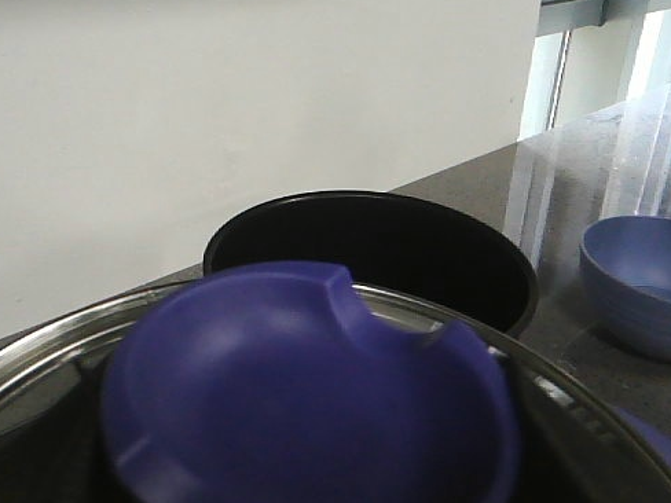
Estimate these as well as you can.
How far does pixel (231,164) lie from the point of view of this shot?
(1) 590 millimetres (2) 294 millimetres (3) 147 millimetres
1
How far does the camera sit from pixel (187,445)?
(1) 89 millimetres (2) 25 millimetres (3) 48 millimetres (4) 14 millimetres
1
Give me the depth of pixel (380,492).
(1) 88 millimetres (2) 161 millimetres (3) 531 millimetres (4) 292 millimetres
1
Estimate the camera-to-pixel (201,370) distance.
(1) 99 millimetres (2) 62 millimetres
1
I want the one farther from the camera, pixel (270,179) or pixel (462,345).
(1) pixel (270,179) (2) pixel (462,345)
1
